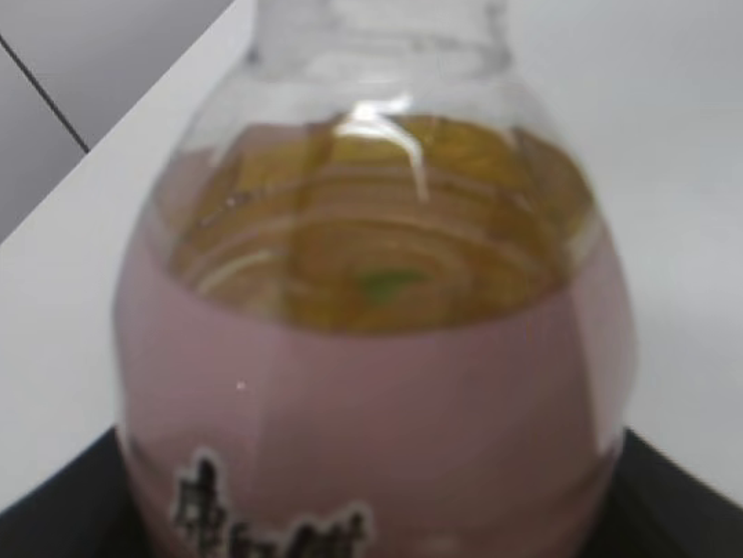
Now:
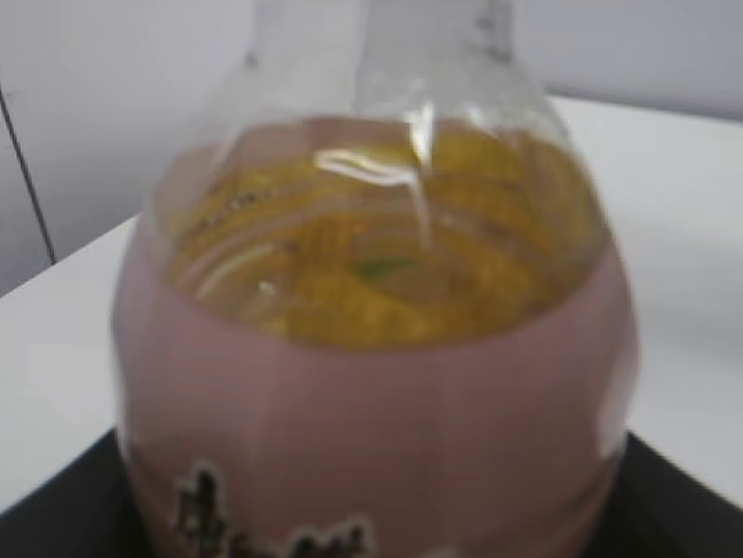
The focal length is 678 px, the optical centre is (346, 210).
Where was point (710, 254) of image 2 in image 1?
out of view
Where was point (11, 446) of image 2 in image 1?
[81, 332]
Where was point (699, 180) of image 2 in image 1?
out of view
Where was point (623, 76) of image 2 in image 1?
out of view
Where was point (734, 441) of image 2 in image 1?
out of view
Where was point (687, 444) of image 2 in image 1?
out of view
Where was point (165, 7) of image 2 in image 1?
out of view
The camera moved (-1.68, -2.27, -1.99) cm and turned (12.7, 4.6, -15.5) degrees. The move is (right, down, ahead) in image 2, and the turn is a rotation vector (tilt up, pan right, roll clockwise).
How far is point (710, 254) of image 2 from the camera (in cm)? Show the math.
Same point in image 1: out of view, so can't triangulate
Depth ~ 41.2 cm
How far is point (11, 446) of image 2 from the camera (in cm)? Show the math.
Same point in image 1: (81, 332)
Lens distortion: small
With the camera's turn undone = (81, 332) rotated by (-12.7, -4.6, 15.5) degrees = (-48, 409)
Disparity in x = -48 - 11 = -59 px
Pixels from centre = -48 - 346 = -394 px
Depth = (focal length * move right - pixels from centre * move ahead) / disparity = (678 * (-1.68) - (-394) * (-1.99)) / (-59) = (-1139.04 - 784.06) / (-59) = -1923.1 / (-59) = 32.6 cm
